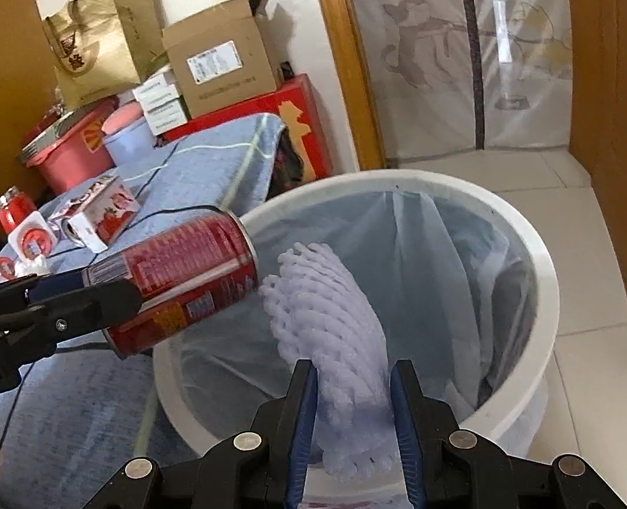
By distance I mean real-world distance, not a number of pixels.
need distance the spot at pixel <218, 465> to the spot at pixel <309, 9>
Reply in plain English. Answer: ~102.7 centimeters
How far back from the spot at pixel <414, 238> is the spot at pixel <575, 313> along the optical axis? Reply in plain English. Answer: 37.5 centimeters farther.
Estimate how far from the lens the spot at pixel <309, 9> is. Reply in plain English. Answer: 81.4 centimeters or so.
distance from camera to the spot at pixel <468, 501>? Reply in plain English. Answer: The depth is 5.5 centimeters.
Along the viewing direction, how far away is the spot at pixel <539, 491>? Reply in plain English. Answer: Roughly 5.4 centimeters from the viewpoint.
How long would a straight line from the spot at pixel <468, 501> to the spot at pixel <539, 491> be? Reply in plain English. Answer: Roughly 1.8 centimeters in a straight line.
Which one is farther, camera-wise: the spot at pixel <218, 465> or the spot at pixel <579, 429>? Reply in plain English. Answer: That's the spot at pixel <579, 429>.
distance the spot at pixel <579, 429> and the spot at pixel <414, 238>
Reply in plain English. Answer: About 55.2 centimeters apart.
